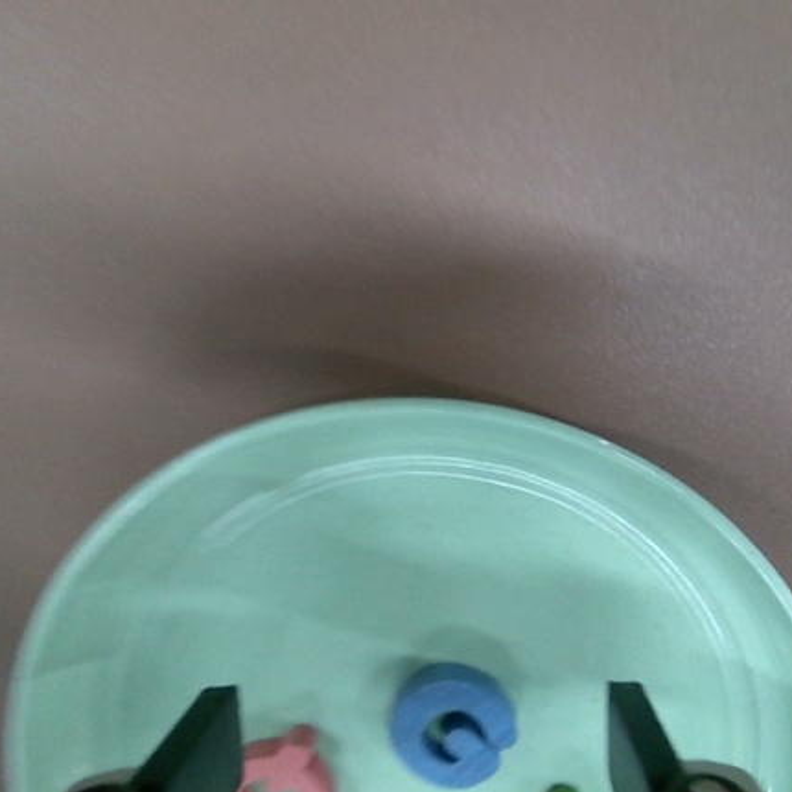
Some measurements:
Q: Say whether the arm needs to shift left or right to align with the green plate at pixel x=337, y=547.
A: left
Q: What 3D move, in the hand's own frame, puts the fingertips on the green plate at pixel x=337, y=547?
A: left 22 mm, then up 33 mm, then forward 16 mm
